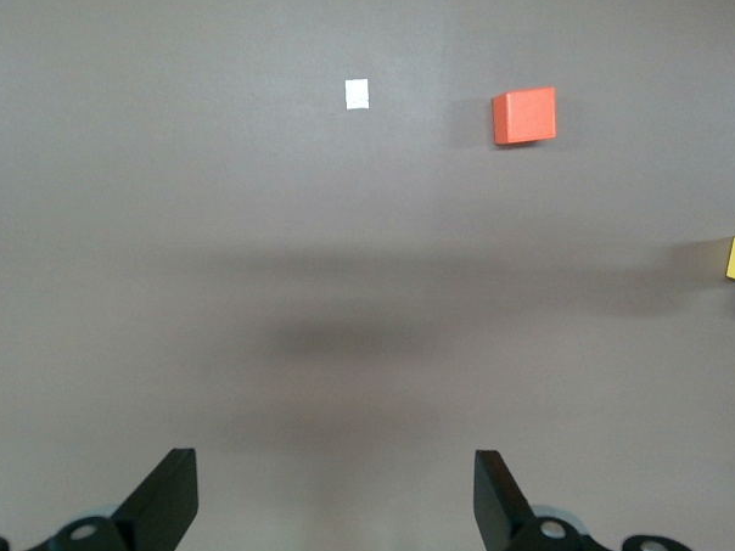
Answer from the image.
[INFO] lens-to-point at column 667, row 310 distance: 22.7 inches
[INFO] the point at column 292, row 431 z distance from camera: 23.8 inches
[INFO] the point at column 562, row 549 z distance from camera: 3.8 inches
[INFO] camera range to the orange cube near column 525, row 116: 18.5 inches
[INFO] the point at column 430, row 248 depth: 21.7 inches
